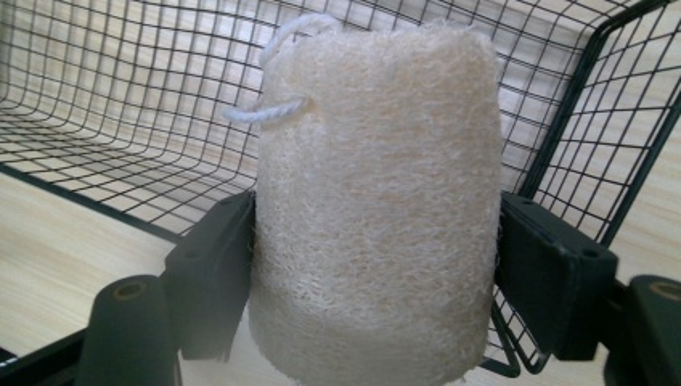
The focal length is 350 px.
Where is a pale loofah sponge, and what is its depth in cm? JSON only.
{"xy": [378, 209], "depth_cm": 6.8}
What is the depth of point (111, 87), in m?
0.231
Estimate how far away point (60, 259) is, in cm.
26.5
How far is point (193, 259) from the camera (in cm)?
6.5
